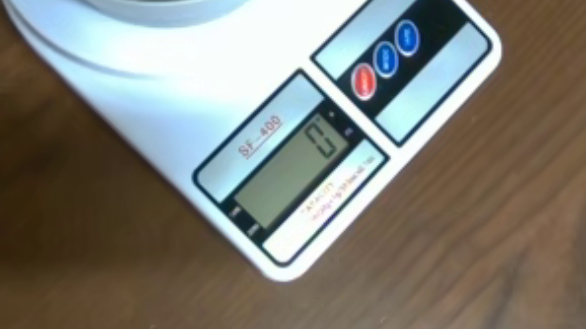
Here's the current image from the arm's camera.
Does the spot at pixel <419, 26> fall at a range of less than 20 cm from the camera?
No.
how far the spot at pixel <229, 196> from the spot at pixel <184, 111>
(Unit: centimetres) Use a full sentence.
As the crow flies, the spot at pixel <229, 196> to the spot at pixel <184, 111> is 4.0 cm.
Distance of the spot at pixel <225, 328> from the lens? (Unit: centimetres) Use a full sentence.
From where the picture was taken, the spot at pixel <225, 328> is about 27.1 cm away.
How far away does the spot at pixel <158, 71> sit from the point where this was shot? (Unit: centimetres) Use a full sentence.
In camera coordinates, the spot at pixel <158, 71> has a depth of 26.2 cm.
